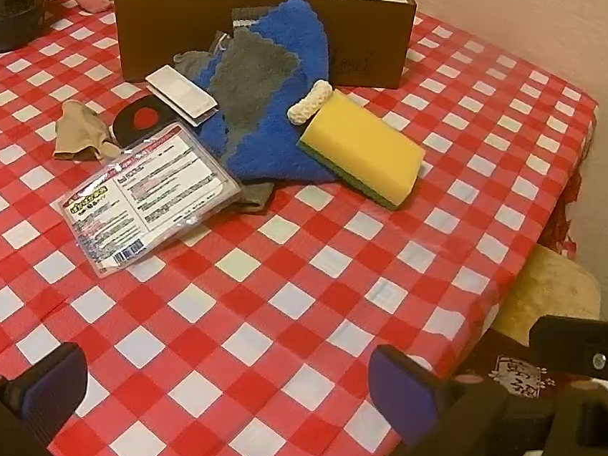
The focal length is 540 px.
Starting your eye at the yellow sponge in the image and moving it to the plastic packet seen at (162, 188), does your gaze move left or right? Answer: Left
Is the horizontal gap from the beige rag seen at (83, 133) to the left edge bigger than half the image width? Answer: No
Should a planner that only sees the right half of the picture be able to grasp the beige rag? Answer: No
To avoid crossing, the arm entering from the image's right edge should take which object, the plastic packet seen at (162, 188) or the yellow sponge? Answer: The yellow sponge
